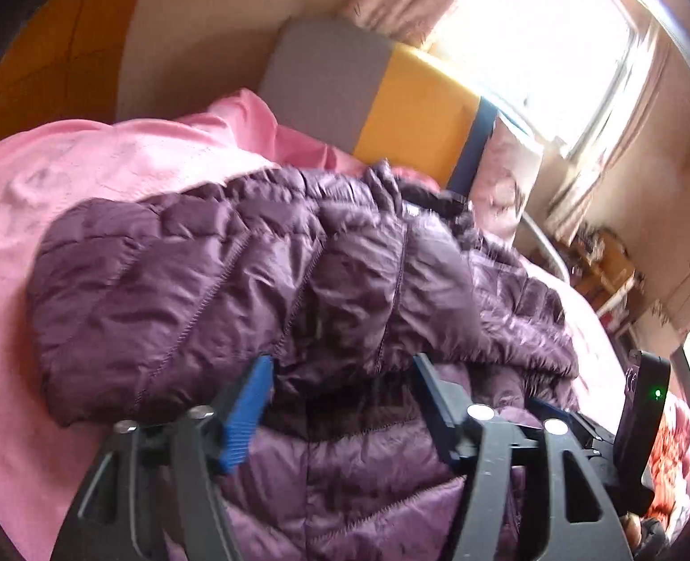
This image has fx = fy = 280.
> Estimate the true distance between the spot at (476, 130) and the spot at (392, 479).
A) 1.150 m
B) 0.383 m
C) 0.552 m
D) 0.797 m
A)
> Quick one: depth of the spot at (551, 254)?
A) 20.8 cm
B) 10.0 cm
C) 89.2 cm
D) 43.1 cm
C)
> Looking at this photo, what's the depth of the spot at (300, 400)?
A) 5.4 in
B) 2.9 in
A)
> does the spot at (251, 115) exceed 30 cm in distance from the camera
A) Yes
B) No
A)
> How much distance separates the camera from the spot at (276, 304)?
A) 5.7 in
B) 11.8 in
A)
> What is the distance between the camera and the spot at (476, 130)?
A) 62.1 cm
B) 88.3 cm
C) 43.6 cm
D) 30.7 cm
B)
